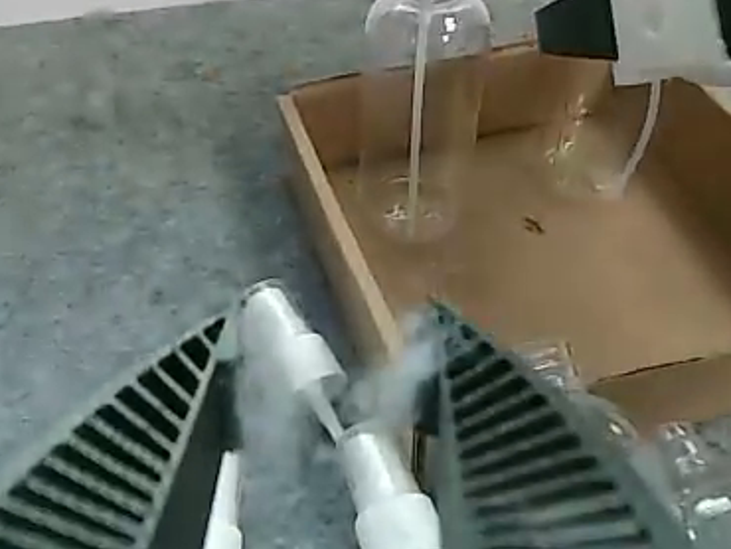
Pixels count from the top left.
Please identify which of the point at (58, 309) and the point at (522, 105) is nearest the camera.
Answer: The point at (58, 309).
How far apart, point to point, are the point at (522, 105) and the point at (206, 241)? Report lengths in m.
Answer: Roughly 0.145 m.
Which lies at the greater depth: the point at (234, 237) or the point at (554, 542)?
Answer: The point at (234, 237).
please estimate depth for the point at (670, 101)
Report lengths in m.
Answer: Roughly 0.353 m.
